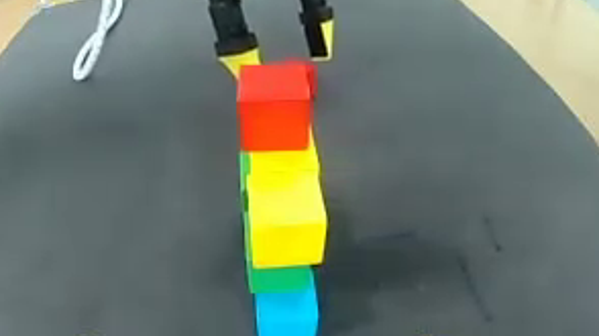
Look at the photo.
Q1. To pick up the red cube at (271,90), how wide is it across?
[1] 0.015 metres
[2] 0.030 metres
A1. 2

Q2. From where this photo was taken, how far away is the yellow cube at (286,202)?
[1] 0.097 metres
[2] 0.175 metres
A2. 2

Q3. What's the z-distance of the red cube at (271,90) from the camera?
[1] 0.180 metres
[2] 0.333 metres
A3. 1

